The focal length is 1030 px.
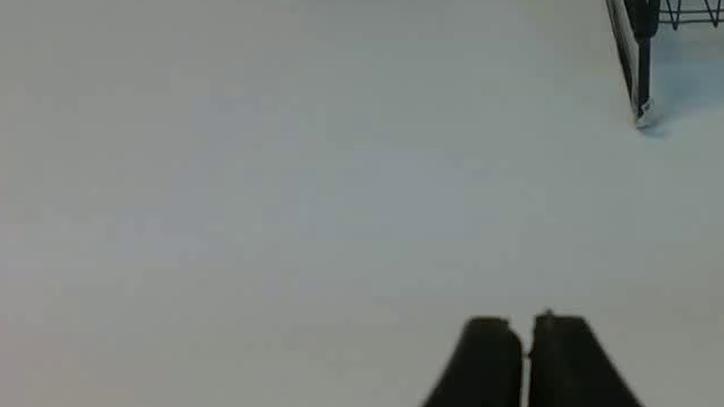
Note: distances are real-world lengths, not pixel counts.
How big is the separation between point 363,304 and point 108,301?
77mm

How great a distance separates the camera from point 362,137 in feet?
1.195

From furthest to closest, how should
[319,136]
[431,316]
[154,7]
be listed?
[154,7], [319,136], [431,316]

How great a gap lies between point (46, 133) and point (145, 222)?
0.214 feet

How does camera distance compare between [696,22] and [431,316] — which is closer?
[431,316]

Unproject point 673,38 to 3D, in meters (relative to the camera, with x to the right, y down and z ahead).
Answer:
(0.119, -0.063, 0.381)

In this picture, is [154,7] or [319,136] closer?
[319,136]

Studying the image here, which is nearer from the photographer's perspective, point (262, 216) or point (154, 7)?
point (262, 216)

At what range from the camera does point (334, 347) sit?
302 millimetres

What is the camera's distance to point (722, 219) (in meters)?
0.315

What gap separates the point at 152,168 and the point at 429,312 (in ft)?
0.388

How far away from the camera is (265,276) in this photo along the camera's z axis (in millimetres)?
325

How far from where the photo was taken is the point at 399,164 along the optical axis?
1.153 ft

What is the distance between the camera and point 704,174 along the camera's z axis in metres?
0.329

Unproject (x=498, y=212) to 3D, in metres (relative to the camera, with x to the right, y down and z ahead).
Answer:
(0.044, 0.003, 0.330)

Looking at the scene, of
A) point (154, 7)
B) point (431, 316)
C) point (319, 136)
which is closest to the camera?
point (431, 316)

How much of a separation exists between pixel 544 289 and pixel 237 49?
0.559 feet

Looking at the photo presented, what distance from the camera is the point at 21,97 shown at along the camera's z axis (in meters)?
0.404

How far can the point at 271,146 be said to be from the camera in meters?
0.366

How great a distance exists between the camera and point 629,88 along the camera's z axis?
35.0 centimetres

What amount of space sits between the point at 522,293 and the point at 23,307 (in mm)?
150

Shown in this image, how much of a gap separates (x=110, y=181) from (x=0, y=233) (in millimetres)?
37

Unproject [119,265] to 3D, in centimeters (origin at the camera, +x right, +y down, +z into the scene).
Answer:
(-7.4, 1.9, 33.6)
